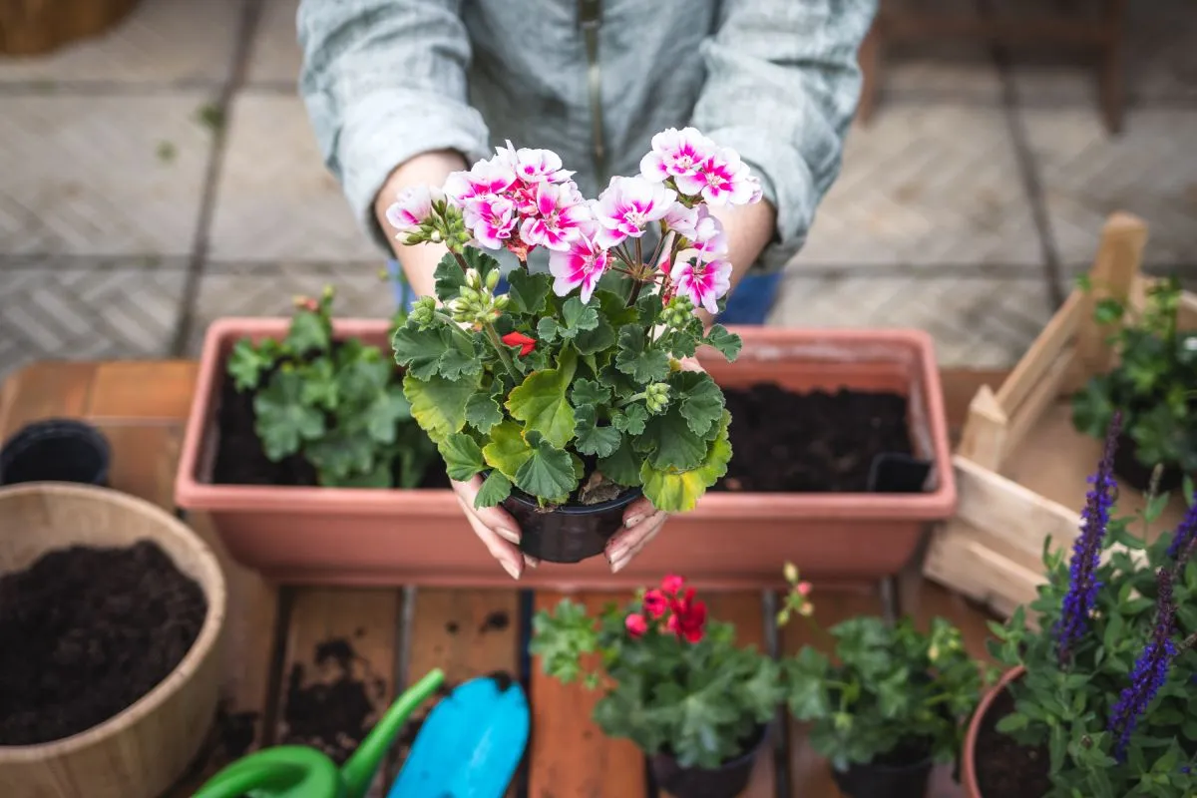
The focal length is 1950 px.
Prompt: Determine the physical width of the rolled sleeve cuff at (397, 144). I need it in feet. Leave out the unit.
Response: 0.4

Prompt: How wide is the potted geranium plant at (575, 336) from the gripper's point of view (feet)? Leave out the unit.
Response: 0.7

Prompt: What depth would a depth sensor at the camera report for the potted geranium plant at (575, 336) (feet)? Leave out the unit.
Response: 4.4

